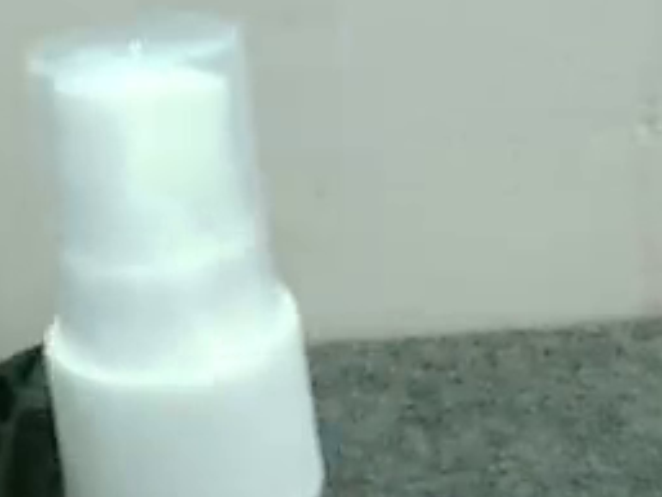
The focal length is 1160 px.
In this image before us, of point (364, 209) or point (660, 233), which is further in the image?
point (660, 233)

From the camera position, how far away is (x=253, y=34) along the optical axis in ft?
0.76

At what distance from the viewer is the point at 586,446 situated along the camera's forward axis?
0.27m

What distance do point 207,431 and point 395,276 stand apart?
0.19m

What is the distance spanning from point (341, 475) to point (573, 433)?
0.05 meters

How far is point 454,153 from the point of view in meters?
0.26

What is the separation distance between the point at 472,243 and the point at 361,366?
0.127 ft

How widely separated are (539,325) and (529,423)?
0.04 metres

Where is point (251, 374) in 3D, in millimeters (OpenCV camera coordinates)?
(-6, 10, 93)

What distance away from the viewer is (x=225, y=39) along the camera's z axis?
231 millimetres

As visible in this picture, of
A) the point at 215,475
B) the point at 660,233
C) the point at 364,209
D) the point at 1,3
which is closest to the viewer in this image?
the point at 215,475

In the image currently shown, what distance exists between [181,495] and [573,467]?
0.590ft

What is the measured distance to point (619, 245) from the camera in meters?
0.29

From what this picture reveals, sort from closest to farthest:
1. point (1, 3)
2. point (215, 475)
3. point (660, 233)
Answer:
1. point (215, 475)
2. point (1, 3)
3. point (660, 233)

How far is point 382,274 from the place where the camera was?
27.7 centimetres

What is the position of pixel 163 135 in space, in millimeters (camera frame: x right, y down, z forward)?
(-12, -8, 85)

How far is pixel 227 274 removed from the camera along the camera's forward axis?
0.298 ft

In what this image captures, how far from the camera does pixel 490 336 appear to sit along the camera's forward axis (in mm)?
291

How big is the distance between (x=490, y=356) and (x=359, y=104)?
0.07 m

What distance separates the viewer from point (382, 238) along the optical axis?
0.27 m

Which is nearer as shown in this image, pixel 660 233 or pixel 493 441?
pixel 493 441

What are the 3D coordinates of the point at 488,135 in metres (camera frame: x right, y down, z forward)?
(0.034, -0.025, 0.262)

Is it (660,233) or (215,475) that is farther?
(660,233)
